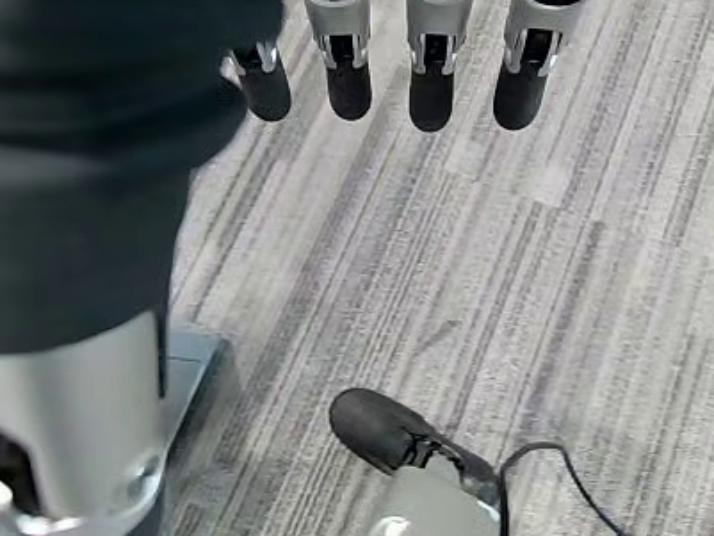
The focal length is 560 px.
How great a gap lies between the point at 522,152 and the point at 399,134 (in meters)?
0.146

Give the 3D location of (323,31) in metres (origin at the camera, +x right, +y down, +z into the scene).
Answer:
(-0.009, -0.068, 0.160)

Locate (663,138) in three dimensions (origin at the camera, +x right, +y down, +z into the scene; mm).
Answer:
(342, -145, 604)

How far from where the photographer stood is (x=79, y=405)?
70 millimetres

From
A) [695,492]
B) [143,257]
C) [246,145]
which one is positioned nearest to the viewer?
[143,257]

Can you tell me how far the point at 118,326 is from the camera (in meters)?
0.067

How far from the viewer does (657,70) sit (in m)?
0.624

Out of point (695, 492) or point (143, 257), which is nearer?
point (143, 257)

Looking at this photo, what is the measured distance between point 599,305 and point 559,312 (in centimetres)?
4.1

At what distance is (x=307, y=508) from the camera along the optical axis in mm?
588

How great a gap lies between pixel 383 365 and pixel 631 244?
0.294 meters

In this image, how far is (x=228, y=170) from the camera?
71.0 centimetres

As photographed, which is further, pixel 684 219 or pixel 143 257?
pixel 684 219

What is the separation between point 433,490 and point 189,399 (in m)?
0.336

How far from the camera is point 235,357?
25.44 inches

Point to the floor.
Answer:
(700, 237)

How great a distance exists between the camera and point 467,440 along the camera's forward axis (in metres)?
0.572

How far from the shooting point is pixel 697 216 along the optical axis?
1.897 ft
